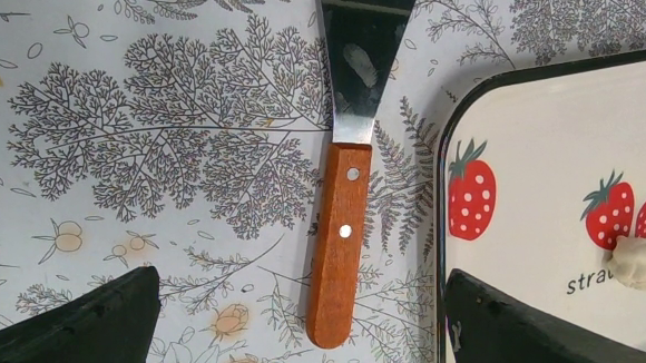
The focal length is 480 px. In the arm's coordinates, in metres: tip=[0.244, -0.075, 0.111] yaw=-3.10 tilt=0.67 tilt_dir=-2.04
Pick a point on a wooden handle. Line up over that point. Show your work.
Wooden handle: at (335, 264)
Going straight down, the gripper lands at: (226, 198)
Gap right in the image ~ 0.054 m
Gap up in the image ~ -0.038 m
Image right, in the arm's axes = (cos(yaw), sin(yaw)) = (cos(-3.10), sin(-3.10)) = (-0.999, -0.042)
Image up, in the arm's axes = (-sin(yaw), cos(yaw)) = (0.042, -0.999)
Move = gap right * image right + gap up * image up = 0.054 * (-0.999, -0.042) + (-0.038) * (0.042, -0.999) = (-0.056, 0.036) m
New position = tip + move = (0.244, -0.075) + (-0.056, 0.036) = (0.188, -0.039) m
Distance to move = sqrt((-0.056)**2 + 0.036**2) = 0.067 m
Lined up already (within 0.02 m)? 0.067 >= 0.02, so no
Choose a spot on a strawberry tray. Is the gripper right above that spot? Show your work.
Strawberry tray: at (602, 149)
Going straight down, the gripper lands at: (226, 198)
Gap right in the image ~ 0.254 m
Gap up in the image ~ 0.011 m
Image right, in the arm's axes = (cos(yaw), sin(yaw)) = (cos(-3.10), sin(-3.10)) = (-0.999, -0.042)
Image up, in the arm's axes = (-sin(yaw), cos(yaw)) = (0.042, -0.999)
Move = gap right * image right + gap up * image up = 0.254 * (-0.999, -0.042) + 0.011 * (0.042, -0.999) = (-0.253, -0.022) m
New position = tip + move = (0.244, -0.075) + (-0.253, -0.022) = (-0.009, -0.097) m
Distance to move = sqrt((-0.253)**2 + (-0.022)**2) = 0.254 m
Lined up (within 0.02 m)? 0.254 >= 0.02, so no
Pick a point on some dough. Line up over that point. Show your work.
Dough: at (640, 264)
Going straight down, the gripper lands at: (226, 198)
Gap right in the image ~ 0.285 m
Gap up in the image ~ -0.068 m
Image right, in the arm's axes = (cos(yaw), sin(yaw)) = (cos(-3.10), sin(-3.10)) = (-0.999, -0.042)
Image up, in the arm's axes = (-sin(yaw), cos(yaw)) = (0.042, -0.999)
Move = gap right * image right + gap up * image up = 0.285 * (-0.999, -0.042) + (-0.068) * (0.042, -0.999) = (-0.288, 0.056) m
New position = tip + move = (0.244, -0.075) + (-0.288, 0.056) = (-0.044, -0.019) m
Distance to move = sqrt((-0.288)**2 + 0.056**2) = 0.293 m
Lined up already (within 0.02 m)? 0.293 >= 0.02, so no
